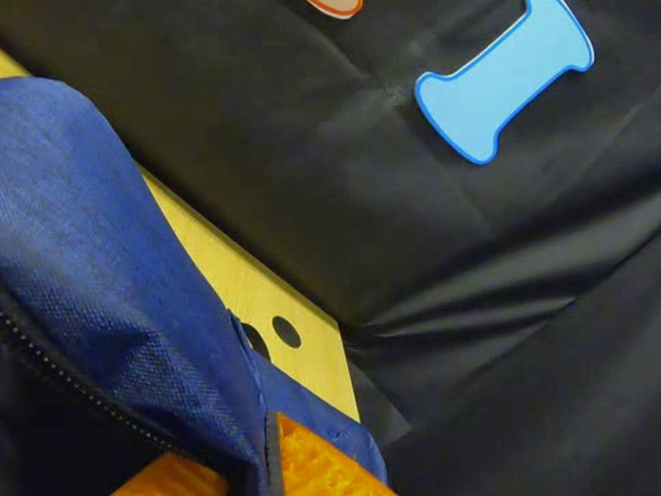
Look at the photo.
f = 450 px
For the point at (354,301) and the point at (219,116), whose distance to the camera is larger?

the point at (354,301)

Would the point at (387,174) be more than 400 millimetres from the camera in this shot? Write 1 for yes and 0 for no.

1

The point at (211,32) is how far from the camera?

460 millimetres

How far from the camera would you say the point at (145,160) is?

549 millimetres

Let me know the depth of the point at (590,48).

507 millimetres

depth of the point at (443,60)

506 millimetres

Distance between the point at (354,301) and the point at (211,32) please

499 millimetres

